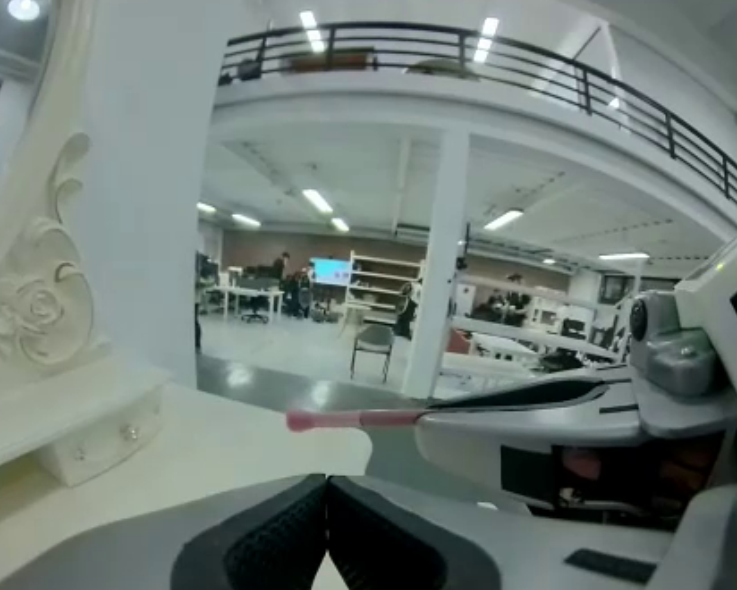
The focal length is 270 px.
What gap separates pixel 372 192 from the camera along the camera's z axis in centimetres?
430.8

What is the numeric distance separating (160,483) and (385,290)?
4365 mm

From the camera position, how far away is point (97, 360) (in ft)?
0.882

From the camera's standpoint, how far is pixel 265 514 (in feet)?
0.183

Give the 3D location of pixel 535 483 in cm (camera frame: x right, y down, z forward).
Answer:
(6.2, 6.3, 7.6)

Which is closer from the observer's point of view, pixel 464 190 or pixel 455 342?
pixel 464 190

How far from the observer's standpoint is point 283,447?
0.324m

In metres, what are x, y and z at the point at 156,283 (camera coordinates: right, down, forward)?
(-0.415, -0.038, 0.442)

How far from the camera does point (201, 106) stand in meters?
0.514

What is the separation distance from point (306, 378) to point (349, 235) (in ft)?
8.826

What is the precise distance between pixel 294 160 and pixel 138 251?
369.7cm

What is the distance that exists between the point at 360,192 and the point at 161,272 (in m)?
4.176

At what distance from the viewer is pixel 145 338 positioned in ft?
1.344

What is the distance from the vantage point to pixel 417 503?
7.0 cm

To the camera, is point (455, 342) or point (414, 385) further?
point (455, 342)

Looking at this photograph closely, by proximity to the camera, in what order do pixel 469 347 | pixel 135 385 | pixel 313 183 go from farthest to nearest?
pixel 313 183 → pixel 469 347 → pixel 135 385

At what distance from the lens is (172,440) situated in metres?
0.275

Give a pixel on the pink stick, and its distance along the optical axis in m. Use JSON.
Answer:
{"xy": [349, 419], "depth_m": 0.155}
